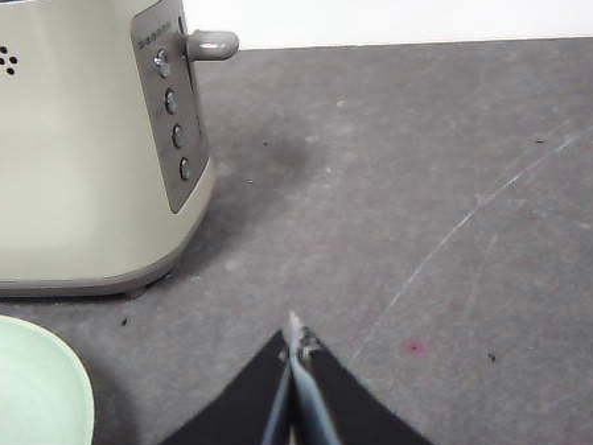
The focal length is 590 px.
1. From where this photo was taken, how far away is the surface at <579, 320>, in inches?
Roughly 12.2 in
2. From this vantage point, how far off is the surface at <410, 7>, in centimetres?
Roughly 72.1 cm
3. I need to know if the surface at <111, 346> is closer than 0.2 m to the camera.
No
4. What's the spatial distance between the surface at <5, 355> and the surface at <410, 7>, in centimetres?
Roughly 60.1 cm
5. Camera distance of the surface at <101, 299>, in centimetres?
Roughly 35.5 cm
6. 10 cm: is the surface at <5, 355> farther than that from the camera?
Yes
